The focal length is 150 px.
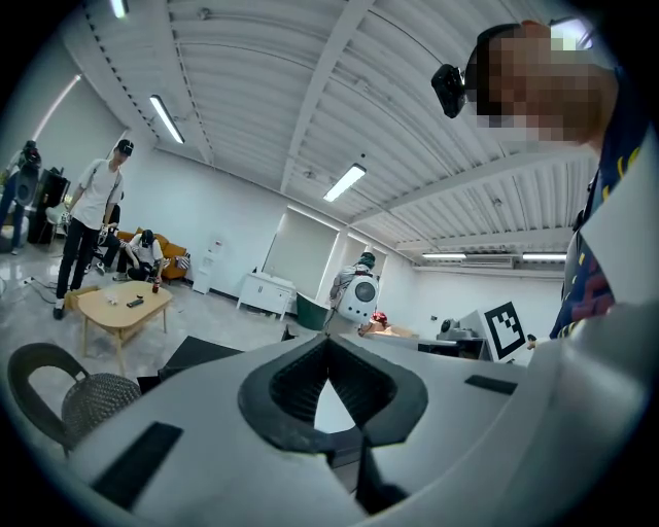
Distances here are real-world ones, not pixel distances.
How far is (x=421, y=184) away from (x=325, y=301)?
341.4cm

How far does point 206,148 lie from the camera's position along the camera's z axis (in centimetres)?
235.6

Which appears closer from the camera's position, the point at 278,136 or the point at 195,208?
the point at 278,136

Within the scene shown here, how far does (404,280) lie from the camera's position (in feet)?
16.817

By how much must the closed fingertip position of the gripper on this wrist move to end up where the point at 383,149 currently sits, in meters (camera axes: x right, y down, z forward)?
(0.721, -1.466, 1.575)

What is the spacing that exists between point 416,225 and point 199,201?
198.58 inches

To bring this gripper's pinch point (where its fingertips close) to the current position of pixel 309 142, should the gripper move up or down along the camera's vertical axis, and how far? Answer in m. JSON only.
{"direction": "up", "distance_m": 1.766}

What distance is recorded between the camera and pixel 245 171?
10.038ft

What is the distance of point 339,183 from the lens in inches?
86.82

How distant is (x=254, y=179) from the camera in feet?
10.348

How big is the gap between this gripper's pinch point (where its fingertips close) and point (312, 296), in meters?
4.095

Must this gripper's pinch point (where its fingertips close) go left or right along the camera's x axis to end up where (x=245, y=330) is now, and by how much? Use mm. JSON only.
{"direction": "left", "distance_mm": 1283}

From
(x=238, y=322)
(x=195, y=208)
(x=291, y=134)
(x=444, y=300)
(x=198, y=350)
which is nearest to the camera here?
(x=198, y=350)

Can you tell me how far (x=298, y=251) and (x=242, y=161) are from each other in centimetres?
249.9

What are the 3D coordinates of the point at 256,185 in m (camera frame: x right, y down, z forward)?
(-1.695, -1.799, 3.389)

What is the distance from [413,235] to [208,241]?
4.993 metres

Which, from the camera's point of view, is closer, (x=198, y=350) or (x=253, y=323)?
(x=198, y=350)

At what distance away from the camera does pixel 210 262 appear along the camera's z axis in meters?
2.811

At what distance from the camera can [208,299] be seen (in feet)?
8.647

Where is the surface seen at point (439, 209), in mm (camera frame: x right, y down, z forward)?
(2012, -899, 2357)

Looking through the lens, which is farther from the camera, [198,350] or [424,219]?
[424,219]

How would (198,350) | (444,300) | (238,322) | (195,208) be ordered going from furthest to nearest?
1. (444,300)
2. (195,208)
3. (238,322)
4. (198,350)

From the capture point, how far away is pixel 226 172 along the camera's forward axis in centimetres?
307.8

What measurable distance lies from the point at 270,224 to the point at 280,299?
1772 mm

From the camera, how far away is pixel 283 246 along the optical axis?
3786 millimetres

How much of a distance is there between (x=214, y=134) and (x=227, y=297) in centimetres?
341.9

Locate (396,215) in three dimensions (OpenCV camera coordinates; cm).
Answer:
(153.5, -96.3, 316.0)
